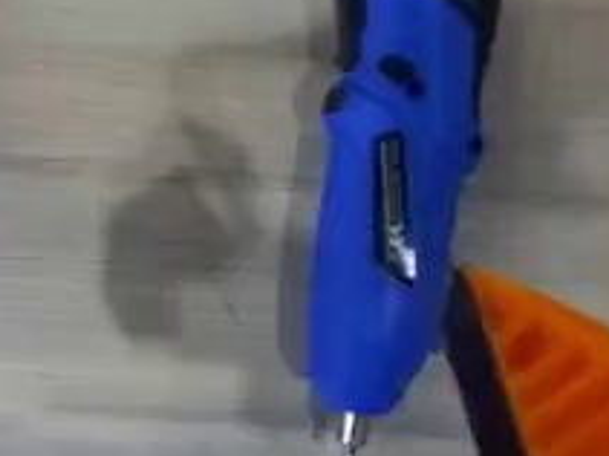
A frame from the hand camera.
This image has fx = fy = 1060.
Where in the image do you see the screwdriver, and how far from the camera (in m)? column 405, row 128, 0.344 metres
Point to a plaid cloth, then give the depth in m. I can't find the plaid cloth in this picture.
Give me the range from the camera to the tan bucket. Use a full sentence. I can't find the tan bucket in this picture.
